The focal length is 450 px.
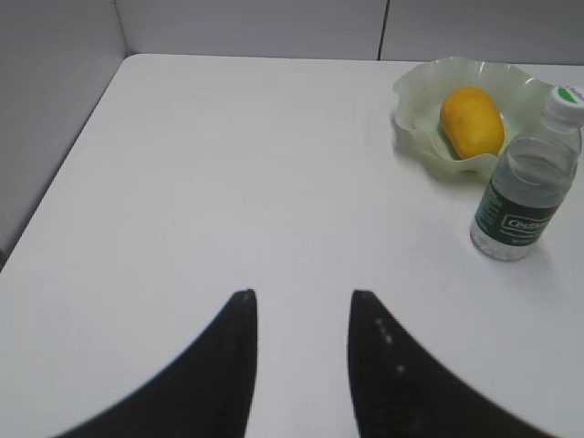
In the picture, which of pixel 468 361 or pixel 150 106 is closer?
pixel 468 361

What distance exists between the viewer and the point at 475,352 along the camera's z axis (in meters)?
0.376

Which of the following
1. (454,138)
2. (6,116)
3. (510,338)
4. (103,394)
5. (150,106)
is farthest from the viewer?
(150,106)

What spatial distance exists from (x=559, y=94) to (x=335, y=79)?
14.56 inches

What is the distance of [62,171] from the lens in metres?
0.520

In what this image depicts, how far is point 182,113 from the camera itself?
60.2 centimetres

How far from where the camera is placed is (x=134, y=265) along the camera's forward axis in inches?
16.96

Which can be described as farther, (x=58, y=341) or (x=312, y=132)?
(x=312, y=132)

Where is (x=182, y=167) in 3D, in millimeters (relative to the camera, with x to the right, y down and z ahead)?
(-129, -42, 529)

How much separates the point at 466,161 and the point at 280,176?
20.3cm

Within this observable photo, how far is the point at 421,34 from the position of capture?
677 mm

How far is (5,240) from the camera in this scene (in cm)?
43.8

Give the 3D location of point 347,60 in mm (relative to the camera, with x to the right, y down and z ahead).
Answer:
(87, -222, 704)

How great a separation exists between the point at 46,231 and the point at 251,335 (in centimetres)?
42.8

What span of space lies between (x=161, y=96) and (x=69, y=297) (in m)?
0.322

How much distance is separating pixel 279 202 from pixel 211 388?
1.374 ft

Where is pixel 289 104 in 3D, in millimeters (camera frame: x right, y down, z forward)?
(-3, -136, 621)

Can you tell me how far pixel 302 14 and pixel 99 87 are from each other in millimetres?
305

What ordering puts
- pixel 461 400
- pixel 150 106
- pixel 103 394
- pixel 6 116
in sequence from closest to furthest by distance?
pixel 461 400 → pixel 103 394 → pixel 6 116 → pixel 150 106

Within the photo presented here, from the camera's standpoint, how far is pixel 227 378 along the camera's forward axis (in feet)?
0.263

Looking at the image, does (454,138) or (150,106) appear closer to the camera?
(454,138)

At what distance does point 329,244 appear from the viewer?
452 mm

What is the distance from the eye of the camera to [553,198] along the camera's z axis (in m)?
0.380
